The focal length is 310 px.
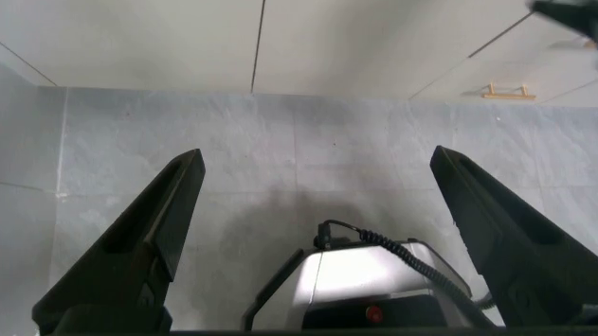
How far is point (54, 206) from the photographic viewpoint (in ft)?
2.17

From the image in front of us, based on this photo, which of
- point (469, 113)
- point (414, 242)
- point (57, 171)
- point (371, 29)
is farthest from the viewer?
point (469, 113)

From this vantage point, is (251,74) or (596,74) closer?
(251,74)

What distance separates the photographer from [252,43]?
51.8cm

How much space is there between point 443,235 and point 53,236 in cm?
95.0

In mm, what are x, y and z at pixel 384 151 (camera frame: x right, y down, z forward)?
(235, -45, 862)

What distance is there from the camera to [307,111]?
0.84 m

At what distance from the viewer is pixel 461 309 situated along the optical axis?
1.862ft

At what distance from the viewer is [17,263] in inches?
22.00

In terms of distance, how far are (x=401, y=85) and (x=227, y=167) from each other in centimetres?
46.5

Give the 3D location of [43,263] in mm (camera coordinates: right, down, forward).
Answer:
(-526, 197, 624)

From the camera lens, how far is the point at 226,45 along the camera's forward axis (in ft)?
1.70

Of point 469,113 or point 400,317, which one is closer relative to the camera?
point 400,317

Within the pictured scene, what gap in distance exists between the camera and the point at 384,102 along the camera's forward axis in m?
0.90

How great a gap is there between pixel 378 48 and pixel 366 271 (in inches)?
15.87

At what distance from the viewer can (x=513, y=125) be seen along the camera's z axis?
100.0 cm

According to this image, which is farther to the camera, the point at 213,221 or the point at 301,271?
the point at 213,221

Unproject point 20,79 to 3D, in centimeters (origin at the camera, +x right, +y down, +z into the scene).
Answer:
(-50.7, -16.2, 55.6)

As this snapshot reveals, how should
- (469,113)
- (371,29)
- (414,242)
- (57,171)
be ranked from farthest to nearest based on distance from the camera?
(469,113), (57,171), (414,242), (371,29)

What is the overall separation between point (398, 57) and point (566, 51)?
0.35 metres

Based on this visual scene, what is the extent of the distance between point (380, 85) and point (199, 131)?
452 millimetres

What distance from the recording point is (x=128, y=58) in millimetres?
524

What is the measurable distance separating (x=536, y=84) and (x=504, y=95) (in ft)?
0.29
